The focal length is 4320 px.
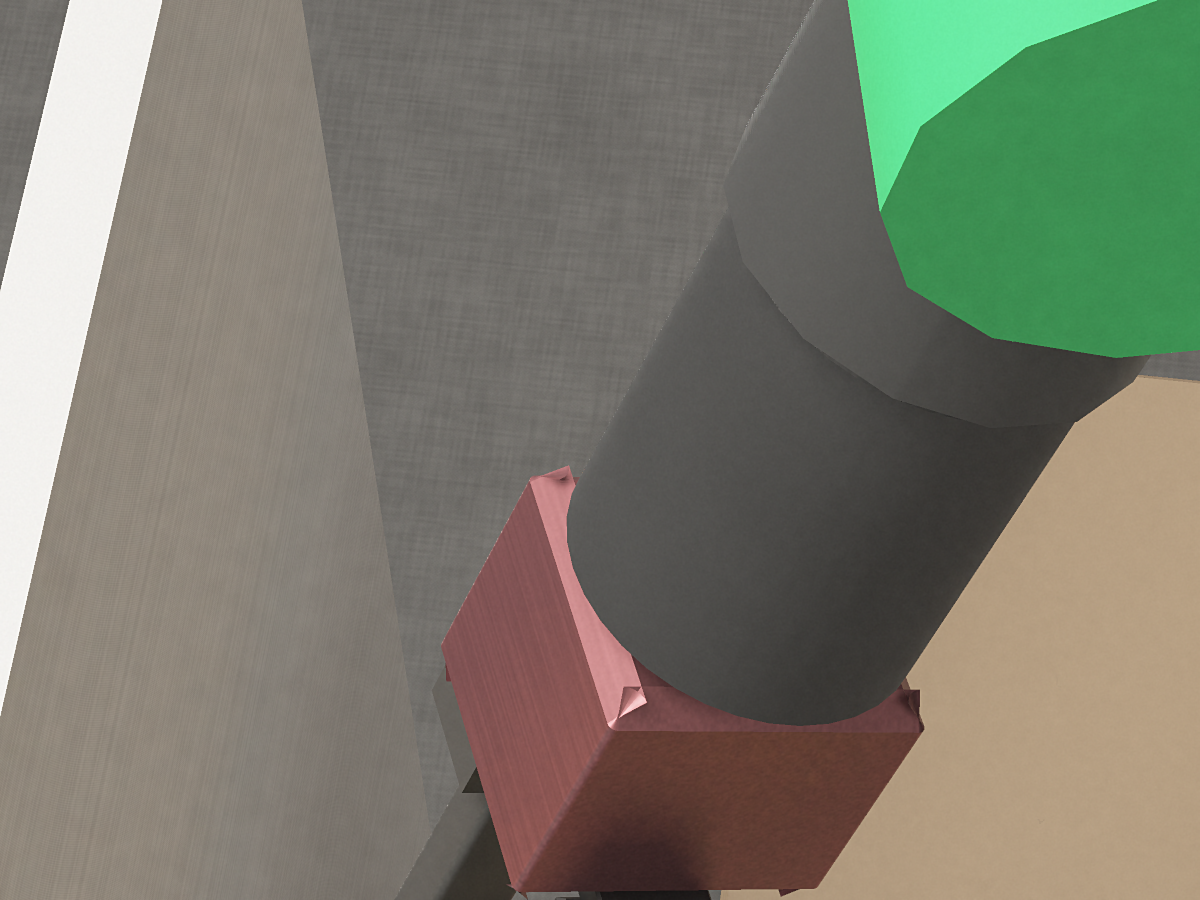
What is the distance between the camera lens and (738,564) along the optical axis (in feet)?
2.00

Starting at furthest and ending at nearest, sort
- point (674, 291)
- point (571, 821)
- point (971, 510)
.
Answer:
point (674, 291), point (571, 821), point (971, 510)

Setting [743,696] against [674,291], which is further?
[674,291]

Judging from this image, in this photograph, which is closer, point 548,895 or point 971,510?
point 971,510

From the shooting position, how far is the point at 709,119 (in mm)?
2157

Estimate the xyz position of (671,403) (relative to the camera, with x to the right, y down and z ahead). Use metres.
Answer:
(0.010, -0.007, 0.611)

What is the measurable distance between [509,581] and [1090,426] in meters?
0.55

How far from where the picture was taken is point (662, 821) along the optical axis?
0.65 meters

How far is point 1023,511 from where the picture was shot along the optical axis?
1175 millimetres

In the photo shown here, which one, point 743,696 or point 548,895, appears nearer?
point 743,696

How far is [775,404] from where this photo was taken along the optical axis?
593mm

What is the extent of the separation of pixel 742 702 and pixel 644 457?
0.04 meters

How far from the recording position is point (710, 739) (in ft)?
2.10

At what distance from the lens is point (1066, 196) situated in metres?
0.53

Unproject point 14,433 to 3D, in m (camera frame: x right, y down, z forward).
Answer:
(-0.120, -0.003, 0.885)

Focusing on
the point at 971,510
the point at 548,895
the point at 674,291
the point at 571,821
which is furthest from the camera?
the point at 674,291

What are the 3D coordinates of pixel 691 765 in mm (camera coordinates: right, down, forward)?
(14, 47, 643)

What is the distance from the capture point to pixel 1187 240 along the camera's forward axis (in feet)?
1.78

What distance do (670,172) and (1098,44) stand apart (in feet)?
5.39

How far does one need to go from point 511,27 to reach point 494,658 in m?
1.54

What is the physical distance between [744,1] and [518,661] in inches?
61.29

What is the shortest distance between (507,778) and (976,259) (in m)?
0.15

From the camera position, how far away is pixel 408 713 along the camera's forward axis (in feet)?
4.82
